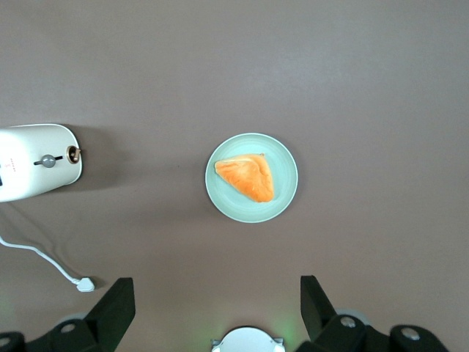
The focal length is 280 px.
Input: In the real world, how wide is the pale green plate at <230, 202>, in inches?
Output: The width of the pale green plate at <230, 202> is 7.9 inches.
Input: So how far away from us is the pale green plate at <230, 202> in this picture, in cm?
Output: From the viewpoint of this photo, the pale green plate at <230, 202> is 63.5 centimetres away.
